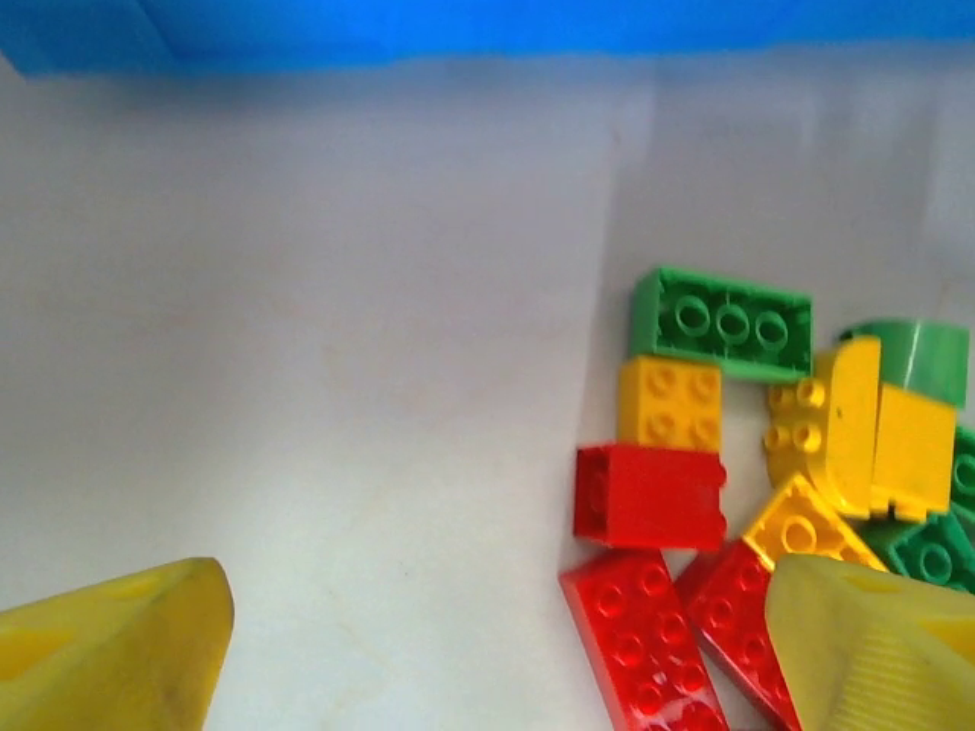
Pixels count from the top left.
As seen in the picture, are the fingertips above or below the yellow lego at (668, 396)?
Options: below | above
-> below
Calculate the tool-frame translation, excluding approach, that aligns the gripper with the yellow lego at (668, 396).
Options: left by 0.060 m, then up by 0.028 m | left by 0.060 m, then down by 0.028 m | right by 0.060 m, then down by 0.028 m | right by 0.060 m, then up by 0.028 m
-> right by 0.060 m, then down by 0.028 m
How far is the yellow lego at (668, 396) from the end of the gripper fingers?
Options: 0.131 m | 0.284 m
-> 0.131 m
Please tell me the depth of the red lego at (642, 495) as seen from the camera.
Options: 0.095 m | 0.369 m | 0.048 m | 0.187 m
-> 0.187 m
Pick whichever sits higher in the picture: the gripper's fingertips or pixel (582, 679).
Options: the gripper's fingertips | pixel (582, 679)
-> the gripper's fingertips
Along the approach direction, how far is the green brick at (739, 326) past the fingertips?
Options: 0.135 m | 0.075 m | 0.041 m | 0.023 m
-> 0.135 m
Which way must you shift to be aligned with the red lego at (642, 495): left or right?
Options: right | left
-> right
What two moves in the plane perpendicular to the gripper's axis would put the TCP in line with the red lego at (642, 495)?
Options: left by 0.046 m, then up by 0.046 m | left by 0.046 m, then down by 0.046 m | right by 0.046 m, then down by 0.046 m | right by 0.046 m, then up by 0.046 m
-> right by 0.046 m, then down by 0.046 m
